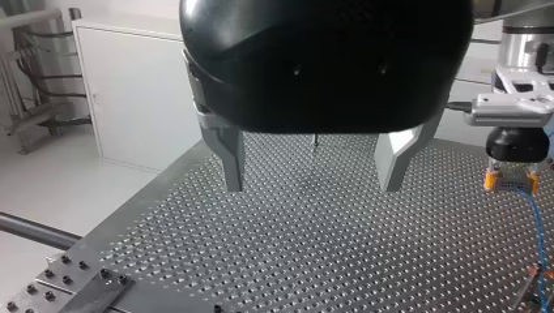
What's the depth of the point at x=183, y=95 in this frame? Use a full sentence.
From the lens, the point at x=183, y=95 is about 5.9 feet away.

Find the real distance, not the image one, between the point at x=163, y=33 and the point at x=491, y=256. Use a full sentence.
distance from the point at x=163, y=33 to the point at x=491, y=256 is roughly 5.0 feet

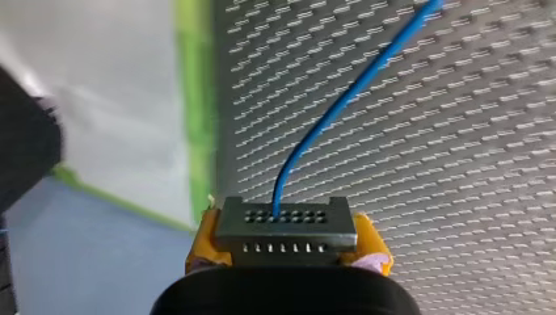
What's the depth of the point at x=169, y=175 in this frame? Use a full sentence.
From the lens, the point at x=169, y=175 is about 1.9 feet away.

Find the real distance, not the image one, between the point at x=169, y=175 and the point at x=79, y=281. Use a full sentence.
distance from the point at x=169, y=175 to the point at x=79, y=281 is roughly 1.6 feet

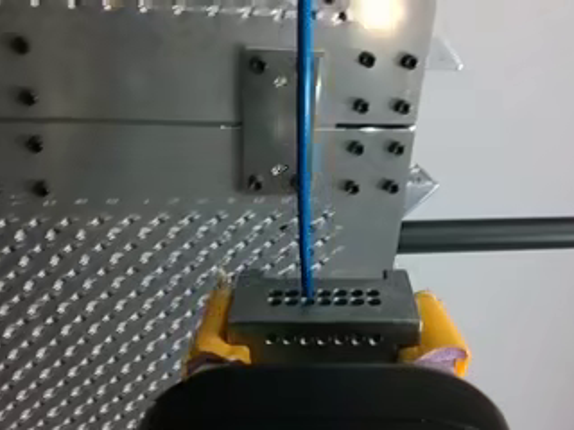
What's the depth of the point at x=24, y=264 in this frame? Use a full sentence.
From the lens, the point at x=24, y=264 is about 1.3 feet away.

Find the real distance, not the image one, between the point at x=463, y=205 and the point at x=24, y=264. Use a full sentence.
distance from the point at x=463, y=205 to the point at x=24, y=264 is roughly 1.1 feet

